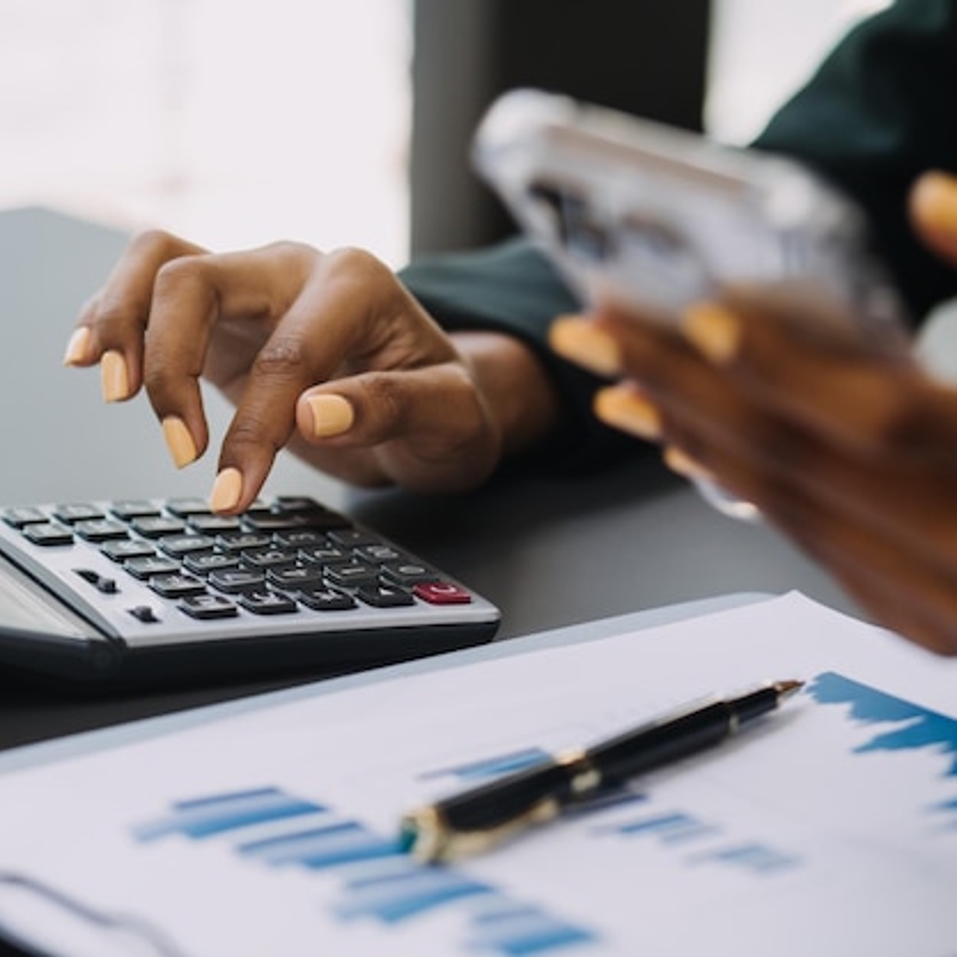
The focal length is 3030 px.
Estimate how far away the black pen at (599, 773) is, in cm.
67.1
